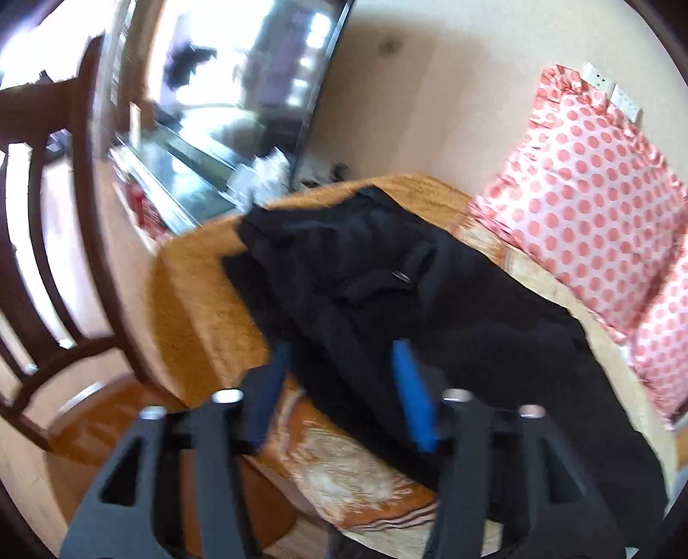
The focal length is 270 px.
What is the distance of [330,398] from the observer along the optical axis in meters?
0.123

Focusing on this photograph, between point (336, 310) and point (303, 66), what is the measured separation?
2.173 feet

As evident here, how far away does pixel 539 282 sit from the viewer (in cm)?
34.3

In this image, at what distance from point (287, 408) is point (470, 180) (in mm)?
633

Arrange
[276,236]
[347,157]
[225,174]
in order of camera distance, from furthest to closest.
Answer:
[225,174] > [347,157] > [276,236]

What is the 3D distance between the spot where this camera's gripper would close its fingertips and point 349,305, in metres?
0.025

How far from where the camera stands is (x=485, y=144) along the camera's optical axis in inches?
19.62

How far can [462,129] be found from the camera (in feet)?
1.690

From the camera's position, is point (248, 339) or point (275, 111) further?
point (275, 111)

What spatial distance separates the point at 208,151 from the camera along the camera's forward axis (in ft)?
2.868

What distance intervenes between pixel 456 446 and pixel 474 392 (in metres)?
0.100

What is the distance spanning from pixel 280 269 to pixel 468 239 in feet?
1.012

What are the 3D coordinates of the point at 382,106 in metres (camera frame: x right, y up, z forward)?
(0.106, 0.474, 0.601)

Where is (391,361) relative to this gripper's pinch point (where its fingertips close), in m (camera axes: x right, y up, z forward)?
(0.025, -0.006, -0.002)

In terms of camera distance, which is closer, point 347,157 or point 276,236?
point 276,236

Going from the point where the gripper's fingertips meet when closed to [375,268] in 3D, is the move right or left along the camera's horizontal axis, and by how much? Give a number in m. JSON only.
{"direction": "right", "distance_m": 0.022}

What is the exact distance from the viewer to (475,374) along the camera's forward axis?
0.143m

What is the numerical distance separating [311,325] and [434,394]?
7.3 centimetres

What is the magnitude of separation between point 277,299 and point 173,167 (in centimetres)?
115.1

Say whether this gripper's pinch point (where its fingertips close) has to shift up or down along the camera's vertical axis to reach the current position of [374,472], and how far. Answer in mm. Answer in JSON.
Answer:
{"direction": "down", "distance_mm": 65}

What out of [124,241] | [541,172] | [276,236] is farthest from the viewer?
[124,241]

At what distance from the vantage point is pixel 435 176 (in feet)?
2.004

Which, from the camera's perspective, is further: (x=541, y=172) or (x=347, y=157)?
(x=347, y=157)

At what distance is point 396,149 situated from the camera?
2.092 ft

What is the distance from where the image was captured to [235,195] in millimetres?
603

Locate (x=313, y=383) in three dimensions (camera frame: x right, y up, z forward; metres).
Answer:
(-0.015, -0.052, 0.127)

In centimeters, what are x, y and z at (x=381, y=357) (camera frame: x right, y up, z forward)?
(1.9, -3.8, 12.7)
